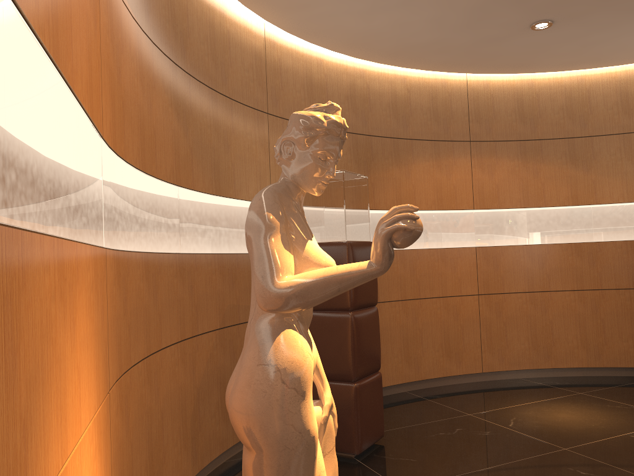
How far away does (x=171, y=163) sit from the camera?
3.20 meters

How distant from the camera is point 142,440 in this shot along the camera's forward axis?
2553mm

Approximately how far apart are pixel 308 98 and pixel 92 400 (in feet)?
12.5

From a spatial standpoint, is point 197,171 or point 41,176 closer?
point 41,176

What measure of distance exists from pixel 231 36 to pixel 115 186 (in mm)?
2288

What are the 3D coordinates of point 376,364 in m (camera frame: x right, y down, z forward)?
(0.44, 0.93, 4.05)

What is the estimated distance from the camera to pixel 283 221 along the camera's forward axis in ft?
4.75

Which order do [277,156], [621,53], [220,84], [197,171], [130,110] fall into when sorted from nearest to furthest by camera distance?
1. [277,156]
2. [130,110]
3. [197,171]
4. [220,84]
5. [621,53]

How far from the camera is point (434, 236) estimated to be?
5802 mm

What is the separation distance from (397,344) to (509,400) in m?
1.15

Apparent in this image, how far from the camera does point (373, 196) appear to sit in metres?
5.47

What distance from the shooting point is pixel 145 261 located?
2.73 metres

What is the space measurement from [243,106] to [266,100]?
1.15 ft

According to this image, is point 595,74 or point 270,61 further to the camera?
point 595,74

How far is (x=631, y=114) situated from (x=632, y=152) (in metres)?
0.41

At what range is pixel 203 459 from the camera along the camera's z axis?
3440mm

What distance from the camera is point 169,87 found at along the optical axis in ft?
10.6

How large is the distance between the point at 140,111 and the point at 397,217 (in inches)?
74.0

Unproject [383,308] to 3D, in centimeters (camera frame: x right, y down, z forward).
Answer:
(66, 70, 545)

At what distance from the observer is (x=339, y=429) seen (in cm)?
379

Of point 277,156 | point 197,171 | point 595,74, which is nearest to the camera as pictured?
point 277,156

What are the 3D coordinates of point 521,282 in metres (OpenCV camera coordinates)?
(2.22, 0.49, 5.98)

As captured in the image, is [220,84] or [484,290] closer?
[220,84]
